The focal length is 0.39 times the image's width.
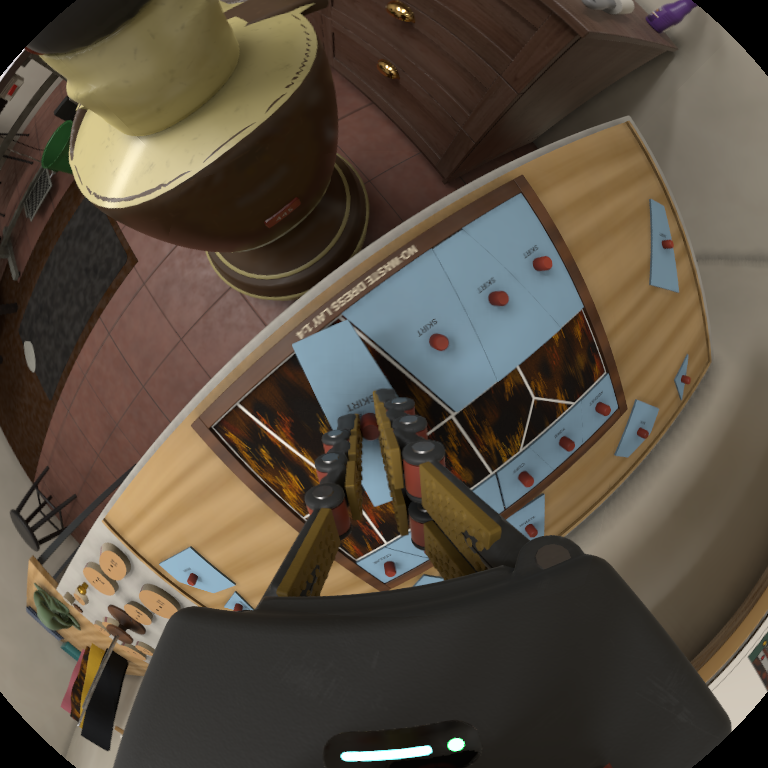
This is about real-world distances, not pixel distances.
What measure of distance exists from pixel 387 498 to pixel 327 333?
12.3cm

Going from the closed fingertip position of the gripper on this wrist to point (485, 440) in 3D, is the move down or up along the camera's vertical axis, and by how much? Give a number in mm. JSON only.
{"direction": "down", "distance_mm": 25}

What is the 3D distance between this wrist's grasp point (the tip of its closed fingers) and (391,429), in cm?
4.8

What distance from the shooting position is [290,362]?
0.237m

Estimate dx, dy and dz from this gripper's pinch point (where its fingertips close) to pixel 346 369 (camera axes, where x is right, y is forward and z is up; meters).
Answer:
(-0.015, 0.012, 0.039)

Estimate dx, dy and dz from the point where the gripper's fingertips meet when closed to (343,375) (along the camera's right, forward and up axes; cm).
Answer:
(-1.7, 1.3, 3.6)

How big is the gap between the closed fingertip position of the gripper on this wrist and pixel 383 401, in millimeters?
25

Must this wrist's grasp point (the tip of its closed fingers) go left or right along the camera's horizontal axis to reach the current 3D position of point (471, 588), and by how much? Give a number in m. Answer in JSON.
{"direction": "right", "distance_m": 0.024}

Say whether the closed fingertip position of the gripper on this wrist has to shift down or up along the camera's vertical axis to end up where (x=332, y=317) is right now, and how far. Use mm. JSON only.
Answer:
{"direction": "up", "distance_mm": 82}

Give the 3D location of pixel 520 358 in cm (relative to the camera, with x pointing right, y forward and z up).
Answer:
(12.6, 25.3, 2.3)

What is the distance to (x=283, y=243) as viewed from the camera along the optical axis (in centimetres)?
67.3

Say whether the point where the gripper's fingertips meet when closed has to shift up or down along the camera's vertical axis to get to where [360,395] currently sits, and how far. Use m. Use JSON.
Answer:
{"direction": "up", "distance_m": 0.023}

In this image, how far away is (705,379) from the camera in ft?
1.098

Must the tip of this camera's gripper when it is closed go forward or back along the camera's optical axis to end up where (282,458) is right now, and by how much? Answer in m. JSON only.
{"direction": "forward", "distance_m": 0.091}

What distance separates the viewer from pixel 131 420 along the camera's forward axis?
0.981m

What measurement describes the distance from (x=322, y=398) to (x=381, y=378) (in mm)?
39

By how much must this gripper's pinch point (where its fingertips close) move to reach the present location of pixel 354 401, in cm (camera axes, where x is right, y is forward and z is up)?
(-1.1, 1.8, 1.9)

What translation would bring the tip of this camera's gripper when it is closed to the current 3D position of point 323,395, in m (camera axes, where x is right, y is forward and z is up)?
(-0.030, 0.015, 0.023)

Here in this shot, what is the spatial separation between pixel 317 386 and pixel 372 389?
0.034m

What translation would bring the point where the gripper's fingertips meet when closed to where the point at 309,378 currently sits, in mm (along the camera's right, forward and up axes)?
(-38, 12, 34)
